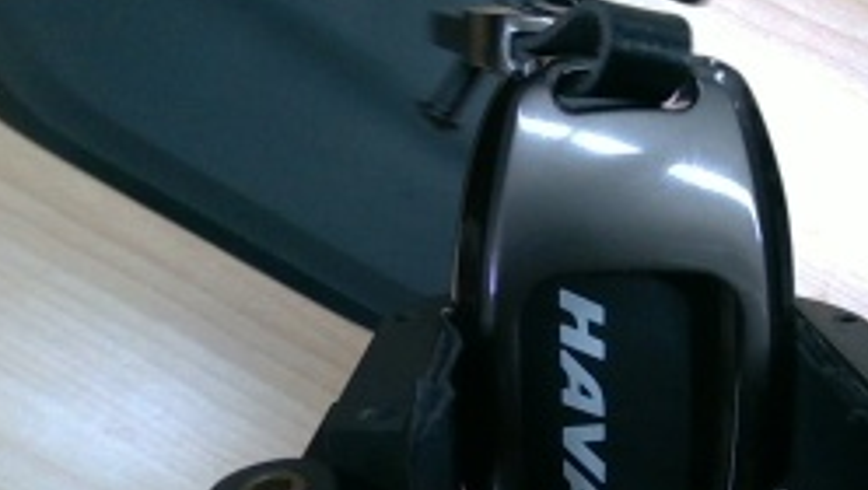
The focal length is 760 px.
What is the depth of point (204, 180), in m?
0.32
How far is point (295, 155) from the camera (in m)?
0.31
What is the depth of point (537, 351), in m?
0.09
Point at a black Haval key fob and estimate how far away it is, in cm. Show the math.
Location: (621, 267)
Opposite edges: (467, 362), (778, 362)
Span in pixels = 778 - 467 = 311 px
Real span ≈ 3.7 cm
Distance = focal length · real span / span in pixels = 760 · 3.7 / 311 = 9.0 cm
